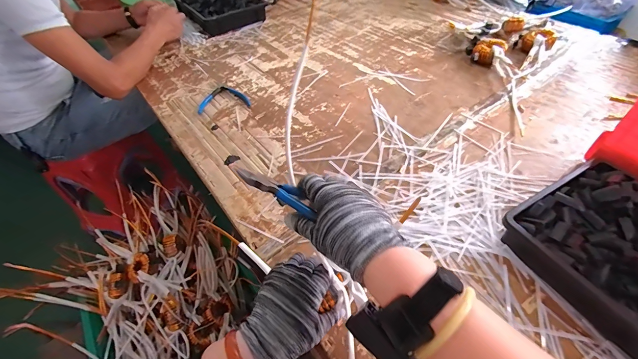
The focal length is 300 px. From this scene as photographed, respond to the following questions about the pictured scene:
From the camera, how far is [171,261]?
0.822 meters

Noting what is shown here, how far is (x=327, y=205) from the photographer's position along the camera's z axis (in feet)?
0.946

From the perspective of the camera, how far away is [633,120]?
0.495 metres

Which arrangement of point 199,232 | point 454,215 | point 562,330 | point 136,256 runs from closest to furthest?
point 562,330 → point 454,215 → point 136,256 → point 199,232

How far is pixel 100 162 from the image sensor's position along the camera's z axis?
3.372 feet

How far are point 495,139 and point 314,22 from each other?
758 millimetres

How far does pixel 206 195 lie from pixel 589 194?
889 millimetres

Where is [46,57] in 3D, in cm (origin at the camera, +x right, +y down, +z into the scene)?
(-70.8, -31.6, 79.0)

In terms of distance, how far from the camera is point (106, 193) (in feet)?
3.804

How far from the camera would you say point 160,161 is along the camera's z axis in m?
1.282

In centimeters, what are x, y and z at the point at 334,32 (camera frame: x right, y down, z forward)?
(5.3, -50.6, 104.6)

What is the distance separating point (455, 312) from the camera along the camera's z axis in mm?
220

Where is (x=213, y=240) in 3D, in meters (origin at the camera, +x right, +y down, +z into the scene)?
(-0.314, 0.182, 0.908)

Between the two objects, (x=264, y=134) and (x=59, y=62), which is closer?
(x=264, y=134)

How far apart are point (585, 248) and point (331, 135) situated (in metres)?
0.469

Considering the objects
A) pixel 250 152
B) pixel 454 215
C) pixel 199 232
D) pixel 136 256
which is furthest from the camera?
pixel 199 232

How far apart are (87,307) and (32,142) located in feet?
1.681

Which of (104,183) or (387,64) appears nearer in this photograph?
(387,64)

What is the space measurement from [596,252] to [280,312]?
1.427 feet

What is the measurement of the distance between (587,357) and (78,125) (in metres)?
1.266

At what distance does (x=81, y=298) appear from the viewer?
79.3 cm

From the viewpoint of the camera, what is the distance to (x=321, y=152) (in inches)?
25.12

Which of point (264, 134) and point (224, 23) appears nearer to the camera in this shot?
point (264, 134)
